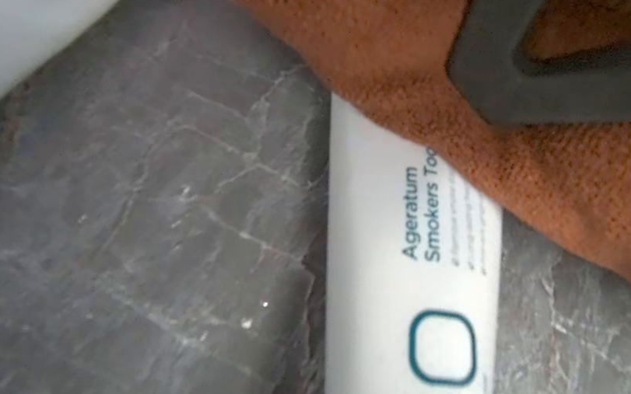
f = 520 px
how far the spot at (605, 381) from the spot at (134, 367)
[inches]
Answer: 3.9 inches
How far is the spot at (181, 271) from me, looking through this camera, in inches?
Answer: 4.2 inches
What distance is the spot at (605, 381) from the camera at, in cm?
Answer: 11.2 centimetres
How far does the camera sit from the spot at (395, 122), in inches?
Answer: 4.0 inches
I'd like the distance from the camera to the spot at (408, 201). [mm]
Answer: 98 millimetres
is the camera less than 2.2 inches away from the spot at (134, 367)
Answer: no
